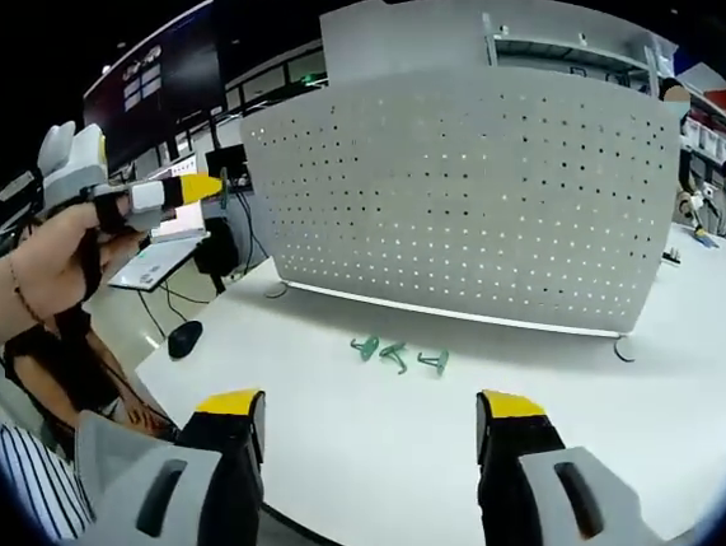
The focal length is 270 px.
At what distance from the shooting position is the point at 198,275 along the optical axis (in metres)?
2.63

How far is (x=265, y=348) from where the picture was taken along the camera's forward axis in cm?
42.8

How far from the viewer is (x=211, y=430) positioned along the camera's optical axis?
0.229 feet

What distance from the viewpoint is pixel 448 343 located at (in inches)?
14.97

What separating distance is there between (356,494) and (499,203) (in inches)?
14.90

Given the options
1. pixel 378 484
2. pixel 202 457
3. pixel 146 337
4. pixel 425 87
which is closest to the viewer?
pixel 202 457

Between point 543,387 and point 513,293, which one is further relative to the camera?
point 513,293

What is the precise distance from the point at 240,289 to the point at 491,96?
0.64 metres

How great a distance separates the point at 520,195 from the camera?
28.4cm

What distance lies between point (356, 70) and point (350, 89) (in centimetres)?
281.0

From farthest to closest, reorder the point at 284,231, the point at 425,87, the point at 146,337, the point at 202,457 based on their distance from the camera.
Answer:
the point at 146,337 → the point at 284,231 → the point at 425,87 → the point at 202,457

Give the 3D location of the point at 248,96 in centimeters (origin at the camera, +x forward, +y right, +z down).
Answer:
(363.9, -201.6, -307.3)

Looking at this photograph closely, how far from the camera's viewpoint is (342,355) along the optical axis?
393mm

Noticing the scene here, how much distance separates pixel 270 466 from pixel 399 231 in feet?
1.20

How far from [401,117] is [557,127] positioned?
0.20 metres

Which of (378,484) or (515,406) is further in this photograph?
(378,484)

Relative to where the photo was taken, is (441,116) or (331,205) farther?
(331,205)

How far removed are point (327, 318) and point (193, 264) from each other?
3244 millimetres

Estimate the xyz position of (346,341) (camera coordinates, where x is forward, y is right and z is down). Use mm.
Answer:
(418, -26, 109)

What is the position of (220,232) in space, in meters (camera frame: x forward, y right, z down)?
(2.452, -1.455, -0.409)

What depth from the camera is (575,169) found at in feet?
0.76

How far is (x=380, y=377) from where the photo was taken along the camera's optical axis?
0.35 metres

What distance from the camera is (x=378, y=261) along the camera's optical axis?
1.457ft
